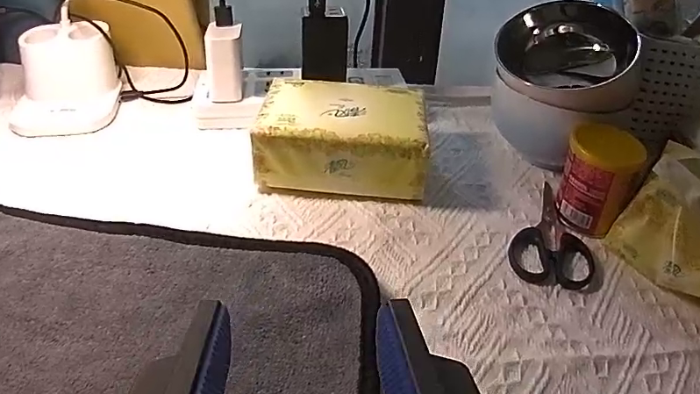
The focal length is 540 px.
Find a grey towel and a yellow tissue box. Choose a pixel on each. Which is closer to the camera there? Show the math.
Grey towel: at (14, 320), depth ≈ 26.3 cm
Yellow tissue box: at (346, 139), depth ≈ 35.5 cm
Compare the depths: 26.3 < 35.5
Answer: grey towel
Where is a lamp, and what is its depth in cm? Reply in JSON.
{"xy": [68, 63], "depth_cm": 45.7}
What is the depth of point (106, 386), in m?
0.232
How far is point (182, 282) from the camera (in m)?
0.299
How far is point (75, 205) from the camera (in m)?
0.367
